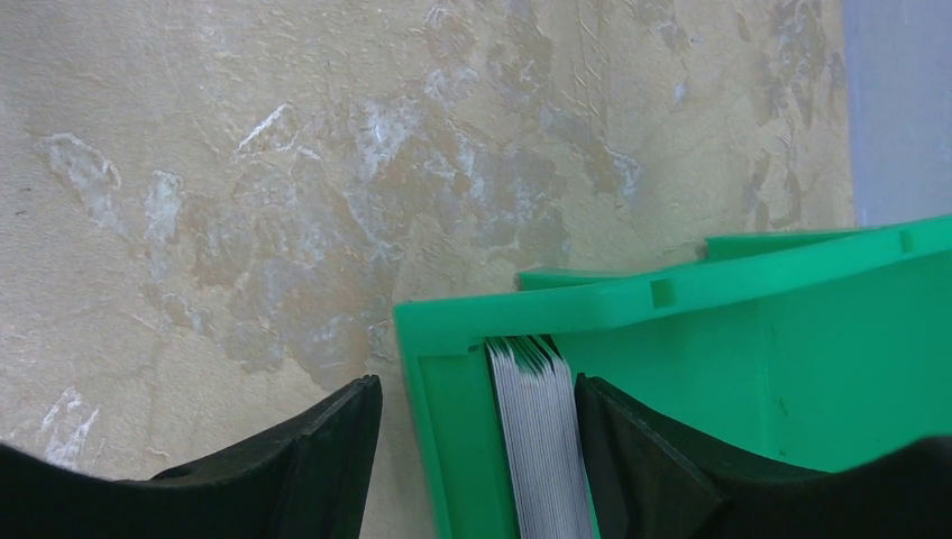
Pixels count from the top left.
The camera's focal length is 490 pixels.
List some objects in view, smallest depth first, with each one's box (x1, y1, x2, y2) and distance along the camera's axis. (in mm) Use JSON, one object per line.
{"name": "white paper stack", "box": [487, 337, 594, 539], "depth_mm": 128}
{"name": "green plastic bin", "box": [395, 217, 952, 539], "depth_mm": 200}

